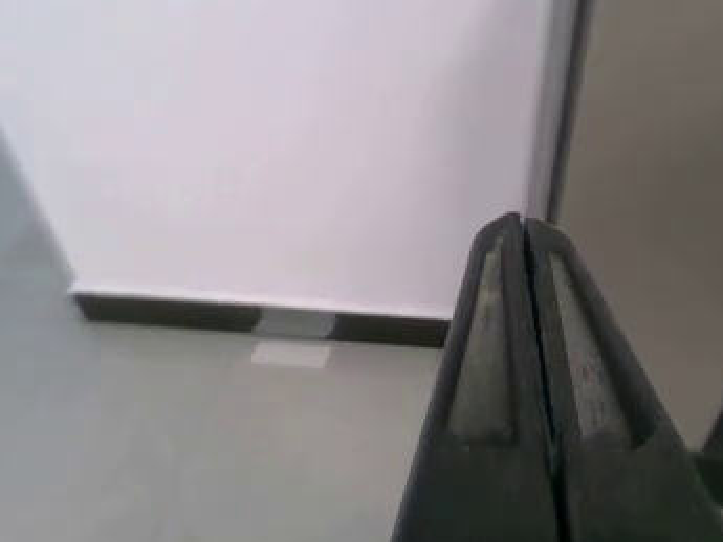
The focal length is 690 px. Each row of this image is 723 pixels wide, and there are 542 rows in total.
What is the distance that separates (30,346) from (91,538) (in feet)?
0.941

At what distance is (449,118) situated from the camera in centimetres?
64.9

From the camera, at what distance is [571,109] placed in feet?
1.305

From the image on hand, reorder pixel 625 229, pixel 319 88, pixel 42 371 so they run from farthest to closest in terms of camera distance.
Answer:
1. pixel 42 371
2. pixel 319 88
3. pixel 625 229

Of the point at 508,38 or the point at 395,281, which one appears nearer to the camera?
the point at 508,38

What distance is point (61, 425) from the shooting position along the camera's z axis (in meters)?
0.838

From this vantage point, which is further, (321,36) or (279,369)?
(279,369)

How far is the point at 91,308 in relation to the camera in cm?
91.0

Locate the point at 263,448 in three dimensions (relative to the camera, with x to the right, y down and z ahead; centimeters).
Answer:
(-10.9, 20.2, 80.2)

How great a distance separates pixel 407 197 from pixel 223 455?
1.173 ft

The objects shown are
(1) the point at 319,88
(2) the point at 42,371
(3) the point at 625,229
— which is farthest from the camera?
(2) the point at 42,371

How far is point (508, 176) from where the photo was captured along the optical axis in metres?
0.688

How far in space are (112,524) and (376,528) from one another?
0.273 m

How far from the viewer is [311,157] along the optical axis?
707mm

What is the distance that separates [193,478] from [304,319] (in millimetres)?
222

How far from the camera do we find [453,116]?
2.128 feet

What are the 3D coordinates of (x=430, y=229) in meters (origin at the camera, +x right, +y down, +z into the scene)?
(0.077, -0.047, 0.752)

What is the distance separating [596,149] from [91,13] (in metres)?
0.465

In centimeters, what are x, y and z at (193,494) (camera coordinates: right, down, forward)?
(-17.7, 24.1, 77.0)

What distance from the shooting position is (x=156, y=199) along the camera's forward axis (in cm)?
77.3

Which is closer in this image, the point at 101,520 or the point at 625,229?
the point at 625,229

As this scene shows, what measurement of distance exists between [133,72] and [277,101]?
0.438 feet

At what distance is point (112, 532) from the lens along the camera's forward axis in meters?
0.745
